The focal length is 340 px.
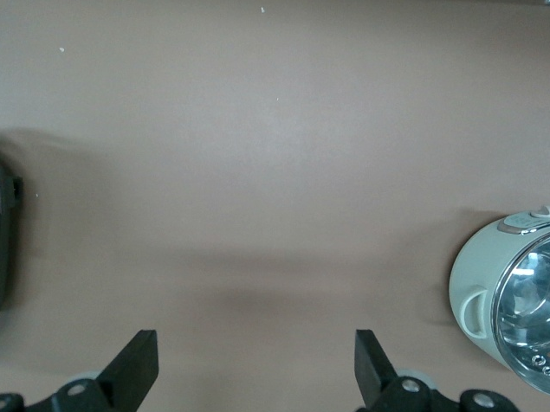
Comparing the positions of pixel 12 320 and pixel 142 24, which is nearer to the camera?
pixel 142 24

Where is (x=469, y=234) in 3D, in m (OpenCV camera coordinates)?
(0.336, 0.049, 0.574)

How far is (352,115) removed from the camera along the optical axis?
56.0 cm

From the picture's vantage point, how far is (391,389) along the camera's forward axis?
10.5 cm

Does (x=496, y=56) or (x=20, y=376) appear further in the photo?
(x=20, y=376)

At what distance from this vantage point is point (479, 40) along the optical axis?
0.55 metres

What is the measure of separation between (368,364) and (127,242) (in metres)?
0.54

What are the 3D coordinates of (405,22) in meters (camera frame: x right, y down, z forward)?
(0.214, -0.301, 0.548)

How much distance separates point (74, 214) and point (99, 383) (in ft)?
1.79

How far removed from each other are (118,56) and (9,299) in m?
0.46

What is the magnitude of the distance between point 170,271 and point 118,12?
1.434 ft

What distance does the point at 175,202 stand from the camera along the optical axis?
57.3cm

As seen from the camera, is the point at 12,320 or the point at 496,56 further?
the point at 12,320

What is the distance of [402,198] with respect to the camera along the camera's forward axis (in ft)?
1.87

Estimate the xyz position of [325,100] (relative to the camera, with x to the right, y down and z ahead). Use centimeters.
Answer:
(8.3, -17.5, 55.8)

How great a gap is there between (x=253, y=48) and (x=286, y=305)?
43.9 centimetres

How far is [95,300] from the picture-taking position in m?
0.59

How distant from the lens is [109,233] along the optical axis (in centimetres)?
57.8

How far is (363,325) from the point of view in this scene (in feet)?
1.93

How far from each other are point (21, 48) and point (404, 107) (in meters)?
0.64

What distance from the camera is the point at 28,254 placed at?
0.58m
